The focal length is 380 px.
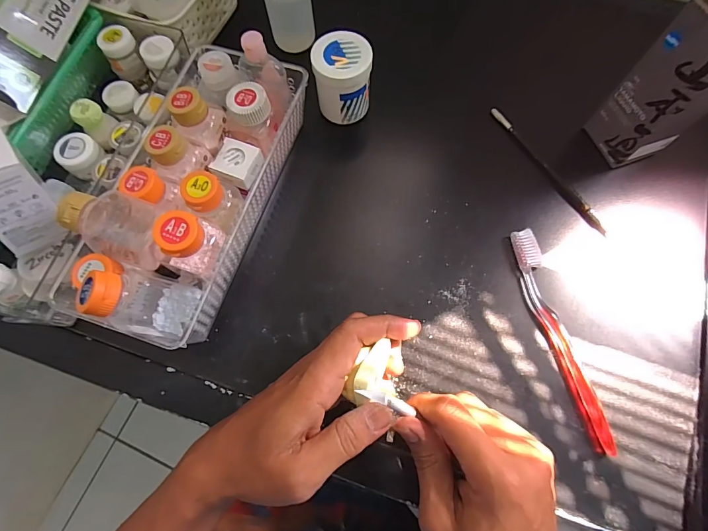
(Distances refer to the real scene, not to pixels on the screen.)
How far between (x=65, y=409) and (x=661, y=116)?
42.28 inches

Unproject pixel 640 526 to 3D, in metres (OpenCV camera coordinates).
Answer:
(0.210, 0.191, 0.282)

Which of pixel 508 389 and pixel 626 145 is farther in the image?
pixel 626 145

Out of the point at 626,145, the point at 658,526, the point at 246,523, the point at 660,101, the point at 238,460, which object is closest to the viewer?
the point at 238,460

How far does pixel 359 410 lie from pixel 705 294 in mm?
323

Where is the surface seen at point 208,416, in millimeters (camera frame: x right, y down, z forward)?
(-118, 122, 312)

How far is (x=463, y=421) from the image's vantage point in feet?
0.778

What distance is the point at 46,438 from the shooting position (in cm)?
78.3

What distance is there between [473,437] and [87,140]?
16.30 inches

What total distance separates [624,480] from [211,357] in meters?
0.341

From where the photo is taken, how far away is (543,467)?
0.232 m

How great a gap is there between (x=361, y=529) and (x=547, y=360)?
270mm

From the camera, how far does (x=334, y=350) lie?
9.84 inches

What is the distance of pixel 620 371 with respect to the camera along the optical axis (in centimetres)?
32.6

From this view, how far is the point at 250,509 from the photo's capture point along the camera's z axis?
1.309ft

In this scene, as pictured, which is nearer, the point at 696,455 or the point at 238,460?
the point at 238,460

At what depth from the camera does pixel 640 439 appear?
0.302 meters

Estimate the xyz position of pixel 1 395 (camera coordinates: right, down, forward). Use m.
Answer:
(-0.597, 0.221, 0.652)

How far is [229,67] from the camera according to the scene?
34.1 cm

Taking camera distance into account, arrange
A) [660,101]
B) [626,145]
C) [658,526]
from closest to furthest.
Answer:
1. [658,526]
2. [660,101]
3. [626,145]

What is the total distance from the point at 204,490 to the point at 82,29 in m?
0.427

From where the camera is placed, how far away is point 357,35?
0.354m

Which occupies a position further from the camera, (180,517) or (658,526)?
(658,526)
